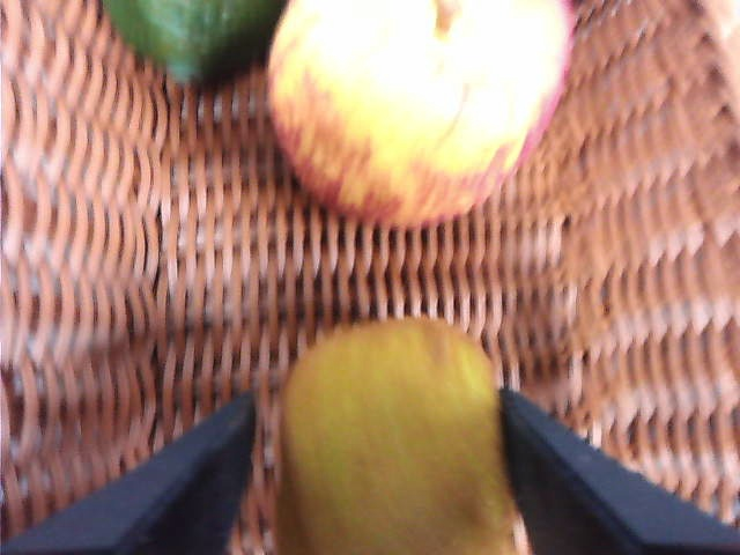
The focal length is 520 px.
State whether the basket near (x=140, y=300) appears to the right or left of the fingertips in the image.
Left.

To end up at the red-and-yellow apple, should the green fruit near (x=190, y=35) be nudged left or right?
Right.

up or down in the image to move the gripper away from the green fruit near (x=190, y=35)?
Down.

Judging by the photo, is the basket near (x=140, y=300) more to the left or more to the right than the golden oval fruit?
Left.

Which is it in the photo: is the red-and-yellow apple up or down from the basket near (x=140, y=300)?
Up.

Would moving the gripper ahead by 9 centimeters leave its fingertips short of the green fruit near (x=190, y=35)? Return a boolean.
False

